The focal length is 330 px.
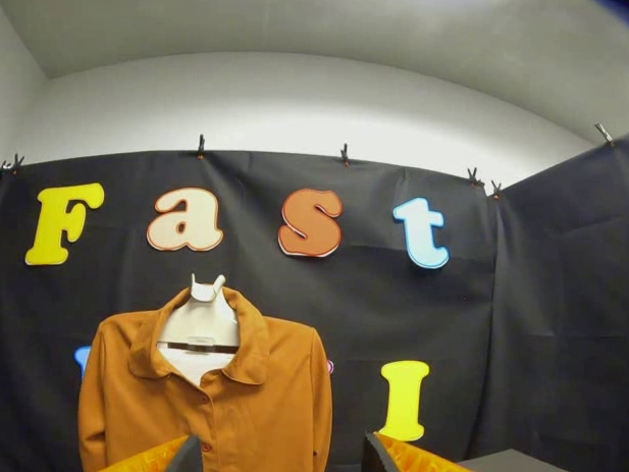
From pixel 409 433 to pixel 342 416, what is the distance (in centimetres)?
25.4

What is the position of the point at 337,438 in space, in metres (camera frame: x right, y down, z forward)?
(0.085, 0.680, 0.815)

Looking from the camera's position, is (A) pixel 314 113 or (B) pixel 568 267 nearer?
(B) pixel 568 267

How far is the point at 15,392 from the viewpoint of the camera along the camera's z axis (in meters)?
0.59

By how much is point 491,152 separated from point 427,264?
885mm

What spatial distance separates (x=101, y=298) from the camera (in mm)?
811

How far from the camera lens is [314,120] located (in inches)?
50.98

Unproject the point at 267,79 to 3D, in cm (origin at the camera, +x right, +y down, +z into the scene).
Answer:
(-19.1, -85.1, 138.1)

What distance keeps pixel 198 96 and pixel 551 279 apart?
1588 millimetres

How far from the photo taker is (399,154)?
1292mm

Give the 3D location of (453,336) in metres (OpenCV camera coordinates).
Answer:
(0.477, 0.366, 1.010)

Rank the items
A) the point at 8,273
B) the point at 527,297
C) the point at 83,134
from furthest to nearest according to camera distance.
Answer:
the point at 83,134 → the point at 527,297 → the point at 8,273

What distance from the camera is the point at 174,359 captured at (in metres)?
0.46

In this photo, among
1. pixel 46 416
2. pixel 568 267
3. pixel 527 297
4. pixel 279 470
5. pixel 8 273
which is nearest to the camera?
pixel 279 470

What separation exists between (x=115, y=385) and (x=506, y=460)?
849 mm

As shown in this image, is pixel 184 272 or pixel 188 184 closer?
pixel 184 272

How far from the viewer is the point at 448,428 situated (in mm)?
891

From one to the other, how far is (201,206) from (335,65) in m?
1.15

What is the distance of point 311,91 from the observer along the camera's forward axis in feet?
4.54

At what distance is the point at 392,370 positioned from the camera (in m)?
0.93

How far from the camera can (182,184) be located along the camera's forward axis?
3.406 ft

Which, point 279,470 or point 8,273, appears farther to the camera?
point 8,273

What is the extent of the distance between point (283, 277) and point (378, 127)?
2.810 feet
